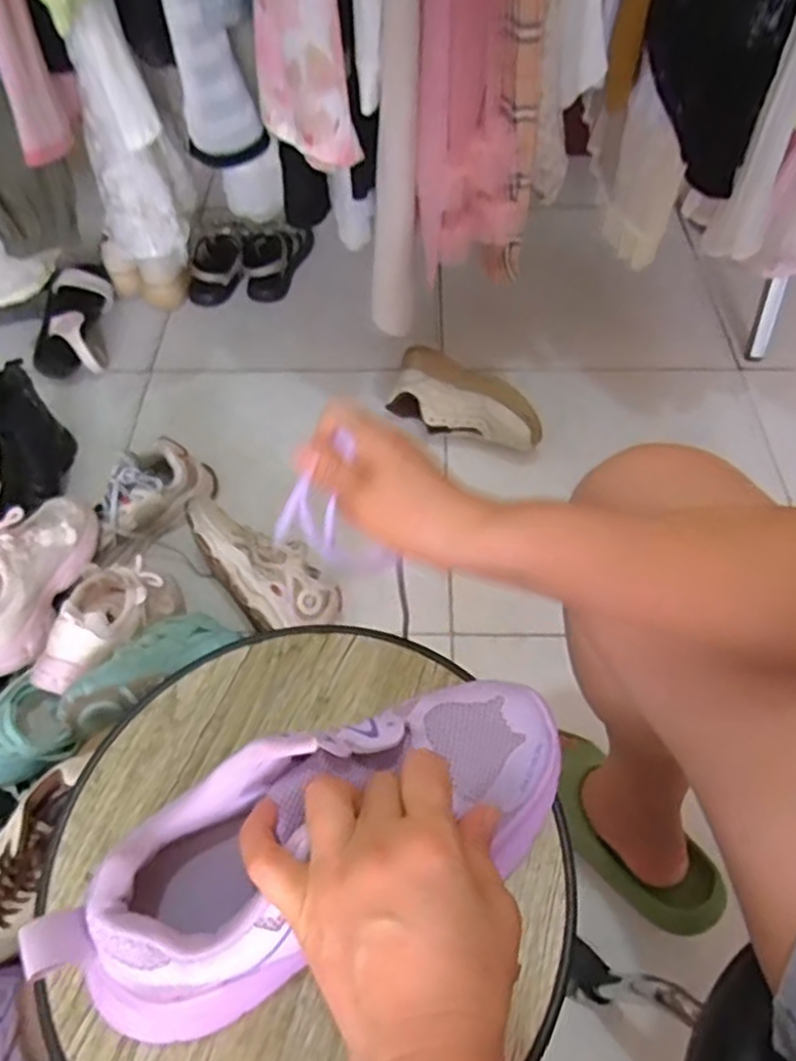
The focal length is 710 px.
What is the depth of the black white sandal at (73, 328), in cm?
121.5
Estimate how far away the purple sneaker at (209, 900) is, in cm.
34.0
